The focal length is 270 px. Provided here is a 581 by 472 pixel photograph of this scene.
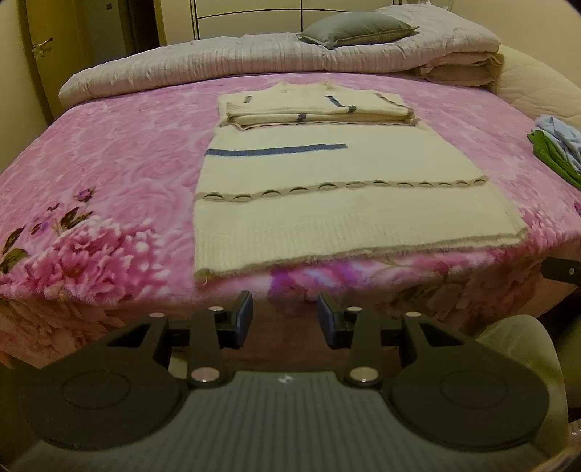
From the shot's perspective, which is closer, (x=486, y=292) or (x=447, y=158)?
(x=486, y=292)

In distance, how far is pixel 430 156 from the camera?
389mm

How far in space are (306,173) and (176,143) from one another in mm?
278

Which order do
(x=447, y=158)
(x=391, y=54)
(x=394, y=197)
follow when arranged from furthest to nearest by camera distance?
(x=391, y=54), (x=447, y=158), (x=394, y=197)

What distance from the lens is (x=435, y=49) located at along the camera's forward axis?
67.7 centimetres

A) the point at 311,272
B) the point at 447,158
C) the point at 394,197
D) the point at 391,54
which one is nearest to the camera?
the point at 311,272

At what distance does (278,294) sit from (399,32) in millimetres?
1016

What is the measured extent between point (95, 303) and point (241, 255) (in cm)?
17.7

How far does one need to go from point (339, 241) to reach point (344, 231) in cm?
1.5

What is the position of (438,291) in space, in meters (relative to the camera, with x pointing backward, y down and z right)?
(-0.270, 0.062, 0.176)

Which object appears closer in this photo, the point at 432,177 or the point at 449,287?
the point at 449,287

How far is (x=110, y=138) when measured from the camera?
0.505m

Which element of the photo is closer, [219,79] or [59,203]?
[59,203]

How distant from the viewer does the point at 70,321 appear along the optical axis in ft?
0.833

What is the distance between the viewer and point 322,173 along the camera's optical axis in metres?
0.346

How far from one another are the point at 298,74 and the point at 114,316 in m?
0.827

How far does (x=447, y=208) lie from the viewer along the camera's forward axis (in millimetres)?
298

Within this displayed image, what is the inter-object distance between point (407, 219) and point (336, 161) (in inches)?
5.42

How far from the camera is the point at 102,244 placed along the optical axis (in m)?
0.272

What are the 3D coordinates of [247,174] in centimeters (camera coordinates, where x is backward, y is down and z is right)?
(-34.8, -8.6, -5.3)

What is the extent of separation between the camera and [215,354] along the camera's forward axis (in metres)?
0.070

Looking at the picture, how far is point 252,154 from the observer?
15.12 inches

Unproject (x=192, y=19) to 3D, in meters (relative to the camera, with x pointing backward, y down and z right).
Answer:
(-1.432, -1.683, -0.732)
